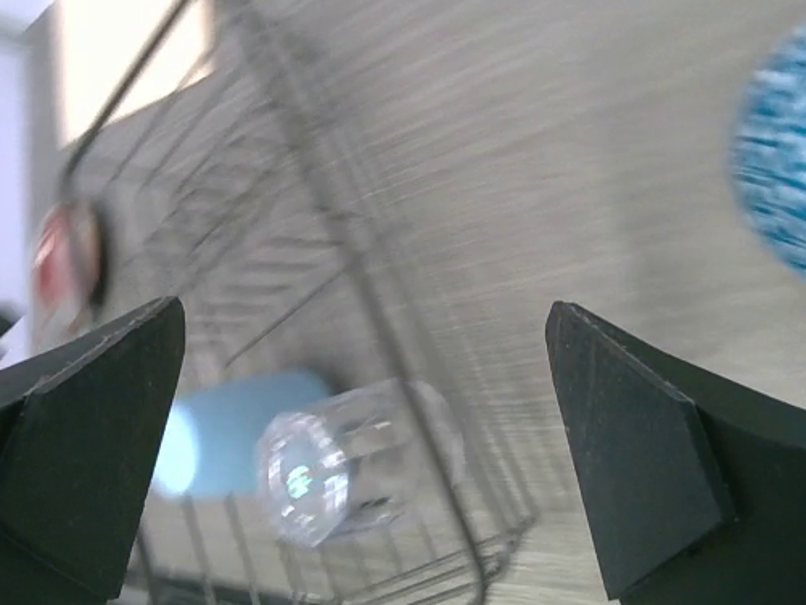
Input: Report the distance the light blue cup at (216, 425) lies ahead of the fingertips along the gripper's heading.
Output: ~65 millimetres
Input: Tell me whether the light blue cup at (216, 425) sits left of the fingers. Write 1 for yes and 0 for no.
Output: 1
